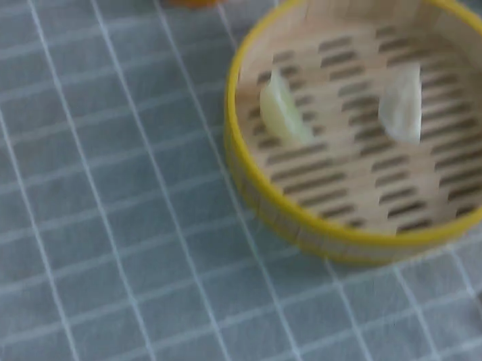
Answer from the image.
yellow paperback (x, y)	No yellow paperback in view
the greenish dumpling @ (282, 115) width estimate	3 cm
